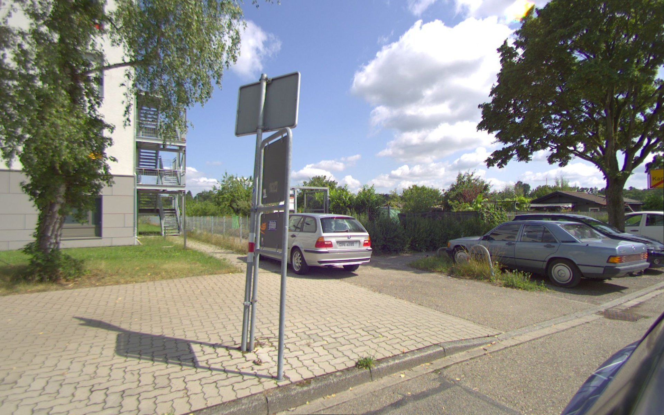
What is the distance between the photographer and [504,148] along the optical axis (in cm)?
1475

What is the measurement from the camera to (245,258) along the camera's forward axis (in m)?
10.4

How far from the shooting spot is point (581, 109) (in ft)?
43.9

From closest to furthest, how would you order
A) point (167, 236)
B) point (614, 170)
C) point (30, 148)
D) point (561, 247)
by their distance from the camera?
point (30, 148) < point (561, 247) < point (614, 170) < point (167, 236)

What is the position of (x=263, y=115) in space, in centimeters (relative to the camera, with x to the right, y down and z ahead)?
(-71, -94, 380)

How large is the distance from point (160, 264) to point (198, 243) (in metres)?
6.93

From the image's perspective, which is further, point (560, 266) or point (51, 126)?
point (560, 266)

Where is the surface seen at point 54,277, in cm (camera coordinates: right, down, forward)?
(-520, 135, 652)

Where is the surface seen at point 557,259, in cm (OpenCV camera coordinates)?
(501, 117, 747)

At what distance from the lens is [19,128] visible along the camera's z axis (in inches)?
205

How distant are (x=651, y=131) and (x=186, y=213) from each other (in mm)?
44251

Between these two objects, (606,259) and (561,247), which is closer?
(606,259)

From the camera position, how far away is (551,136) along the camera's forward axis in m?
13.1

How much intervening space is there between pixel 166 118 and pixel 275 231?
3869 millimetres

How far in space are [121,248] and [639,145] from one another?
19.6 meters

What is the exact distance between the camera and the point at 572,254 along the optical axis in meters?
7.20

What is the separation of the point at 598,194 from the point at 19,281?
123 ft

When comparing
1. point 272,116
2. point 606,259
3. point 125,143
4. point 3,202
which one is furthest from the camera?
point 125,143

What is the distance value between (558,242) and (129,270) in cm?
964

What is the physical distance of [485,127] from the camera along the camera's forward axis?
13075 mm

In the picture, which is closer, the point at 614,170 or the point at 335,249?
the point at 335,249

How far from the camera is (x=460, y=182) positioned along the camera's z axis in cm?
3159

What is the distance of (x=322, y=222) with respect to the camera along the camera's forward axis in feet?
30.7
